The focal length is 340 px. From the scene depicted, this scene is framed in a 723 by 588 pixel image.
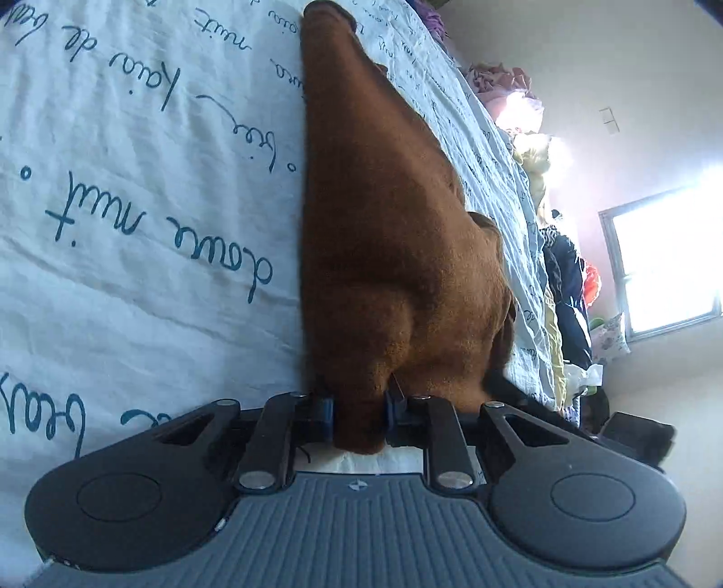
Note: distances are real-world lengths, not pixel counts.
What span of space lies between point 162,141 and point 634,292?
2851mm

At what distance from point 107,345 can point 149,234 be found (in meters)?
0.036

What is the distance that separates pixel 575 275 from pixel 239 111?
121.1cm

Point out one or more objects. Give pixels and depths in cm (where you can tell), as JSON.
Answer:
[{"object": "window", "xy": [669, 253]}, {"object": "small brown fuzzy garment", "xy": [388, 216], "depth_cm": 13.8}, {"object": "white bed sheet", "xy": [135, 181], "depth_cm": 8.6}]

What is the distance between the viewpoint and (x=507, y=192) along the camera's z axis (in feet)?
1.865

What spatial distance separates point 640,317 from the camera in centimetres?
197.1

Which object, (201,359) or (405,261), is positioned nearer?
(201,359)

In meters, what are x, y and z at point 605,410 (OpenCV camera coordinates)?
(2.061, 0.886, 2.117)

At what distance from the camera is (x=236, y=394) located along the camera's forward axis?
103 millimetres

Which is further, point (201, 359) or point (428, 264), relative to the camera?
point (428, 264)

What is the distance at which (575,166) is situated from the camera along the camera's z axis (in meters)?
1.720

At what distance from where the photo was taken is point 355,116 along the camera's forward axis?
0.154m

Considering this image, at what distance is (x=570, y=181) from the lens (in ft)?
5.869

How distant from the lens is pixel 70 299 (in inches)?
2.62

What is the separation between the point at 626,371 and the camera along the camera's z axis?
7.128ft

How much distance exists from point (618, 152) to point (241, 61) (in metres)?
2.382

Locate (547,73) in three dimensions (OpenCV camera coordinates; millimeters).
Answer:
(1193, -1428, 1476)

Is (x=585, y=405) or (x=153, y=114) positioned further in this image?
(x=585, y=405)
